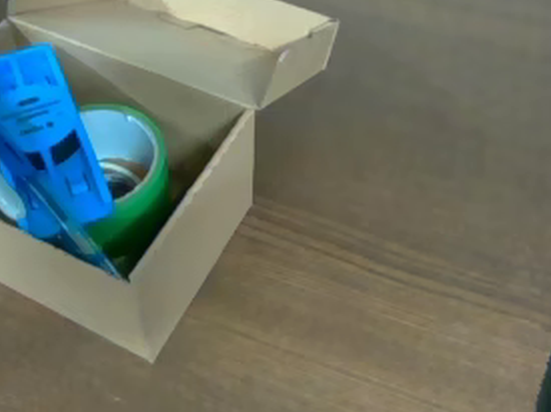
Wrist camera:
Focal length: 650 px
camera depth of the surface at x=373, y=127 (mm): 522
camera range to the green tape roll at pixel x=125, y=157 (mm): 429
Euclidean distance the surface at x=111, y=267 to the surface at x=285, y=275 (mm): 139
extra depth of the surface at x=539, y=41 over the surface at x=381, y=155 (mm): 86
